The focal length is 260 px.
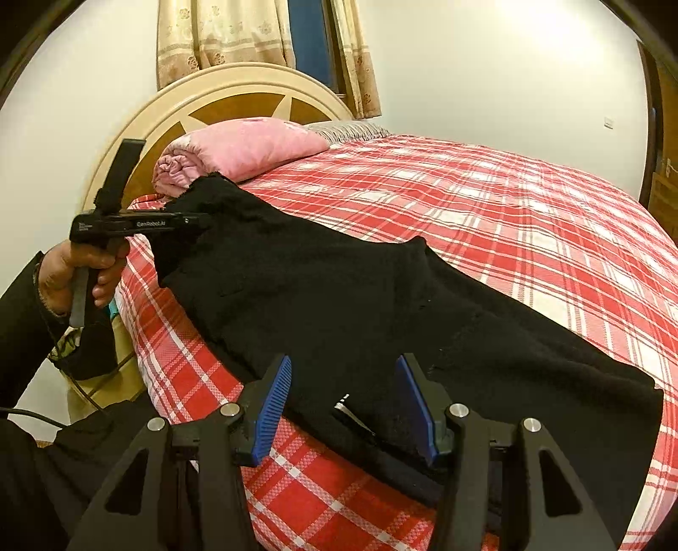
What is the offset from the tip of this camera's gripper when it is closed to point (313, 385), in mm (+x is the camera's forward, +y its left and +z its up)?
(52, 22, -32)

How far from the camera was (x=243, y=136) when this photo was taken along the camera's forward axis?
65.3 cm

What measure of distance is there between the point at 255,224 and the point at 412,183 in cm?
39.2

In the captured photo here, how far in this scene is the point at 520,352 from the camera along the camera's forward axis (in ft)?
0.55

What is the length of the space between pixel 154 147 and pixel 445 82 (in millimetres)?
2124

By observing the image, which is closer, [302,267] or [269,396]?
[269,396]

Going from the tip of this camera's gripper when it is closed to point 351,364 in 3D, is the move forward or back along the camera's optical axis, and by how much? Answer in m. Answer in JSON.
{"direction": "forward", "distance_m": 0.061}

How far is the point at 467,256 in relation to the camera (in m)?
0.30

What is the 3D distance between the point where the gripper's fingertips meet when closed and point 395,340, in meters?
0.08

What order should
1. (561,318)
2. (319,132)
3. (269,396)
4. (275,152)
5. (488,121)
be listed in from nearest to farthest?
(269,396) < (561,318) < (275,152) < (319,132) < (488,121)

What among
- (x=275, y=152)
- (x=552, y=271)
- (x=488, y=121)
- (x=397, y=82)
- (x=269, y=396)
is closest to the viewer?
(x=269, y=396)

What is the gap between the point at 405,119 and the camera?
1.90m

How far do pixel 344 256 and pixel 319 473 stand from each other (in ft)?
0.70

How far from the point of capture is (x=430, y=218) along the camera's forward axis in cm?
40.0

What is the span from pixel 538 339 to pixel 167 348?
38.3 centimetres

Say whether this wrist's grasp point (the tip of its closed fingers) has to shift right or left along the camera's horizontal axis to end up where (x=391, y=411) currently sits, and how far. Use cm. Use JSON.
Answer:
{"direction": "right", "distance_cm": 3.1}

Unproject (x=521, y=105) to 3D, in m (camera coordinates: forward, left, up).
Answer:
(1.263, -1.410, 1.457)

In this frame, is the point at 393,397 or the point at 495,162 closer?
the point at 393,397

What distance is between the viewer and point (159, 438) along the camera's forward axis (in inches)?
2.24

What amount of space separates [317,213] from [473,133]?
2.03m

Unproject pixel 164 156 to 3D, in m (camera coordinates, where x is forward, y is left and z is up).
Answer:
(0.637, 0.599, 0.458)

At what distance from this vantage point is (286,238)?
30.0cm

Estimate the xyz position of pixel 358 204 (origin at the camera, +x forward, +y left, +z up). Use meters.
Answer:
(0.457, -0.031, 0.160)

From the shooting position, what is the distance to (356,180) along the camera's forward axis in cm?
58.3

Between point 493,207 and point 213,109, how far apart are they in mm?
1213

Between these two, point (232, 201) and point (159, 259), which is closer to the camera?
point (159, 259)

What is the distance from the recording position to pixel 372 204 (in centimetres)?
45.2
